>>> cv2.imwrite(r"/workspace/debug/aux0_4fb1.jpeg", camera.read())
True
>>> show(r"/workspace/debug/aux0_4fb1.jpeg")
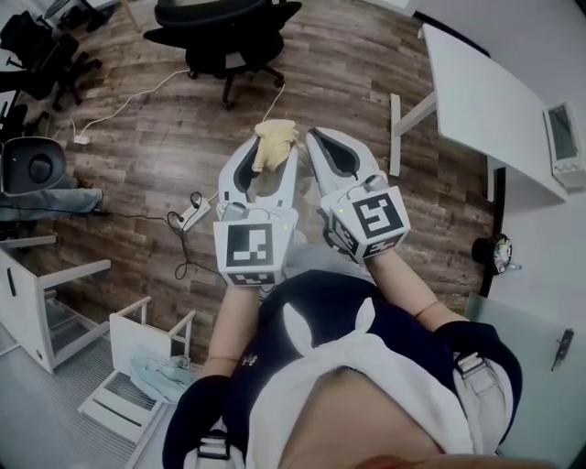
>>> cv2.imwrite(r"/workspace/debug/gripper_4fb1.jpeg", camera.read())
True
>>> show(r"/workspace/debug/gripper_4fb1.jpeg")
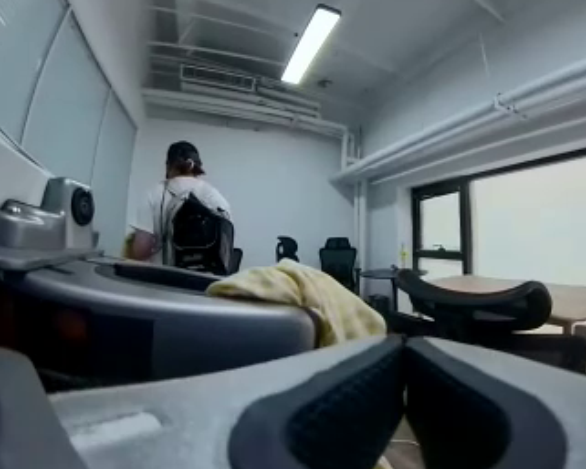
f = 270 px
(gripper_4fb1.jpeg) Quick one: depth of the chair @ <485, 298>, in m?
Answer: 0.44
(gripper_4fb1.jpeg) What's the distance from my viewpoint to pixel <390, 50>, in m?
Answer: 2.92
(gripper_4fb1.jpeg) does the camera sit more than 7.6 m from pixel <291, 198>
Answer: no
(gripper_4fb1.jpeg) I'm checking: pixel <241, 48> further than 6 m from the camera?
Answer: no
